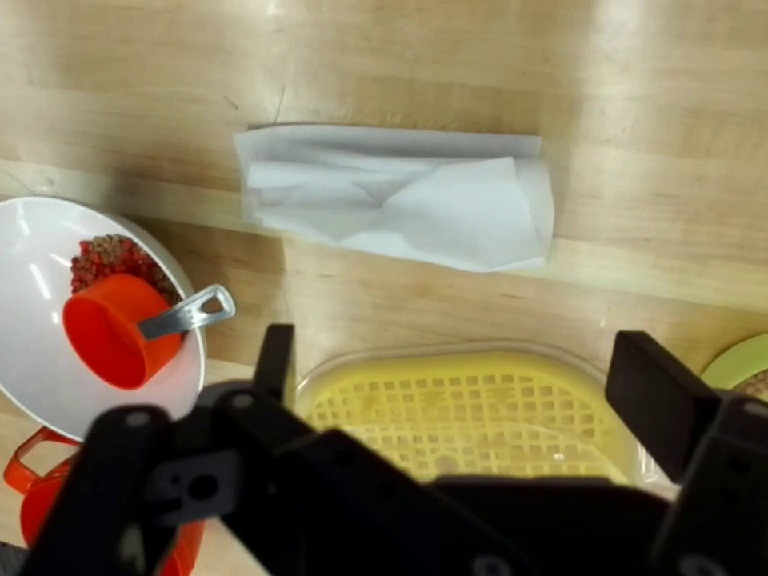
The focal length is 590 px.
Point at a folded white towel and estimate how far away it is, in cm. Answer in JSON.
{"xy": [396, 199], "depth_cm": 33.0}
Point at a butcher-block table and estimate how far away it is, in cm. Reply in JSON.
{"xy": [445, 58], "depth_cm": 31.4}
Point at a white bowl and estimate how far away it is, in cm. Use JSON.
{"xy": [14, 295], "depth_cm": 40.2}
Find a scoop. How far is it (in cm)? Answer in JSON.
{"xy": [110, 344], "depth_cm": 41.3}
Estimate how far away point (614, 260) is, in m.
0.34
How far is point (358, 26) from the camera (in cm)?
31.9
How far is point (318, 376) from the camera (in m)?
0.42
